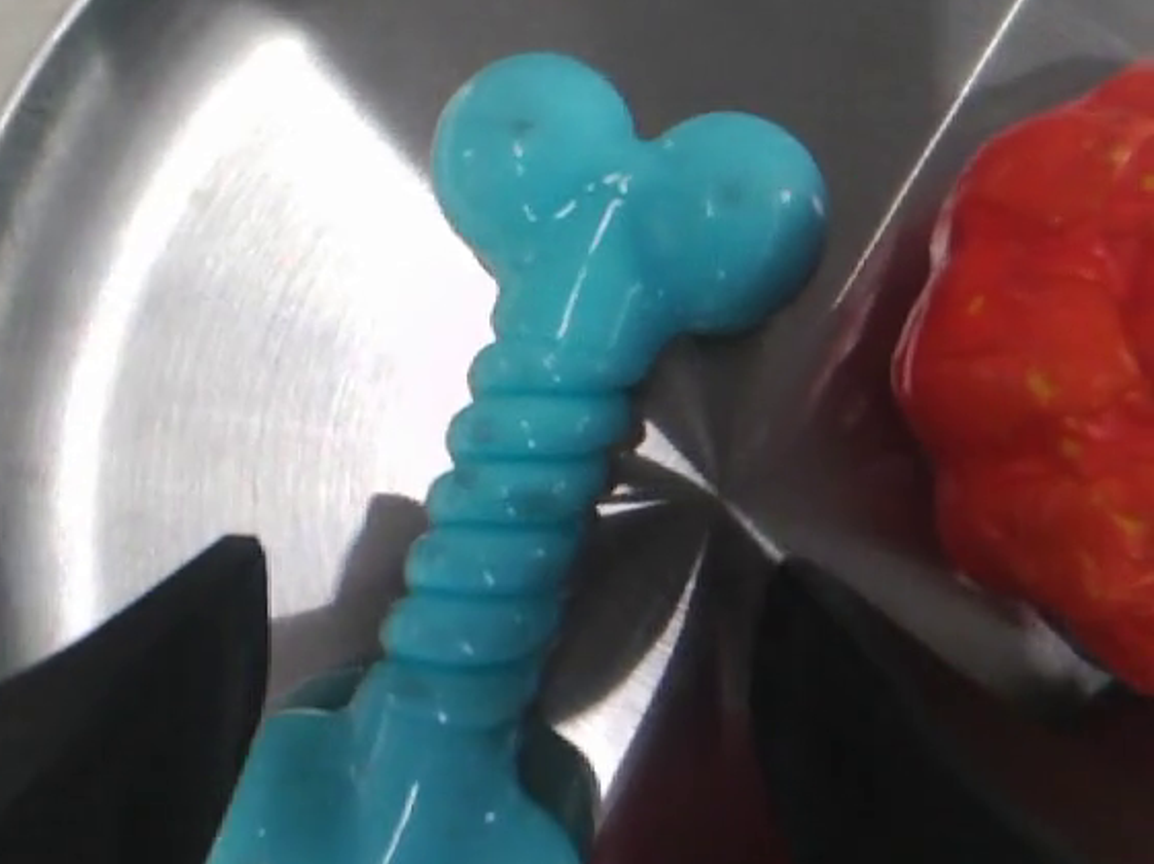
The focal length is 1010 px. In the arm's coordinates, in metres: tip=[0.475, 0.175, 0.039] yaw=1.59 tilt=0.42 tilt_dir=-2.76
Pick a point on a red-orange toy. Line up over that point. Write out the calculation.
Red-orange toy: pixel (1041, 389)
Where the gripper would land: (524, 617)
Offset right in the image ~ 0.063 m
Offset up in the image ~ 0.033 m
Image right, in the arm's axes = (cos(yaw), sin(yaw)) = (cos(1.59), sin(1.59)) = (-0.019, 1.000)
Image up, in the arm's axes = (-sin(yaw), cos(yaw)) = (-1.000, -0.019)
Move = offset right * image right + offset up * image up = 0.063 * (-0.019, 1.000) + 0.033 * (-1.000, -0.019) = (-0.034, 0.062) m
Goal = tip + move = (0.475, 0.175) + (-0.034, 0.062) = (0.441, 0.237) m
Distance to move = sqrt((-0.034)**2 + 0.062**2) = 0.071 m
Lined up before moving (within 0.02 m)? 0.071 >= 0.02, so no
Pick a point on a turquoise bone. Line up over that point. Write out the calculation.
Turquoise bone: pixel (548, 433)
Where the gripper would land: (524, 617)
Offset right in the image ~ 0.002 m
Offset up in the image ~ 0.025 m
Image right, in the arm's axes = (cos(yaw), sin(yaw)) = (cos(1.59), sin(1.59)) = (-0.019, 1.000)
Image up, in the arm's axes = (-sin(yaw), cos(yaw)) = (-1.000, -0.019)
Move = offset right * image right + offset up * image up = 0.002 * (-0.019, 1.000) + 0.025 * (-1.000, -0.019) = (-0.025, 0.002) m
Goal = tip + move = (0.475, 0.175) + (-0.025, 0.002) = (0.450, 0.177) m
Distance to move = sqrt((-0.025)**2 + 0.002**2) = 0.025 m
Lined up before moving (within 0.02 m)? 0.025 >= 0.02, so no
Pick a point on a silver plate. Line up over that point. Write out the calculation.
Silver plate: pixel (190, 309)
Where the gripper would land: (524, 617)
Offset right in the image ~ -0.059 m
Offset up in the image ~ 0.043 m
Image right, in the arm's axes = (cos(yaw), sin(yaw)) = (cos(1.59), sin(1.59)) = (-0.019, 1.000)
Image up, in the arm's axes = (-sin(yaw), cos(yaw)) = (-1.000, -0.019)
Move = offset right * image right + offset up * image up = -0.059 * (-0.019, 1.000) + 0.043 * (-1.000, -0.019) = (-0.042, -0.060) m
Goal = tip + move = (0.475, 0.175) + (-0.042, -0.060) = (0.433, 0.115) m
Distance to move = sqrt((-0.042)**2 + (-0.060)**2) = 0.073 m
Lined up before moving (within 0.02 m)? 0.073 >= 0.02, so no
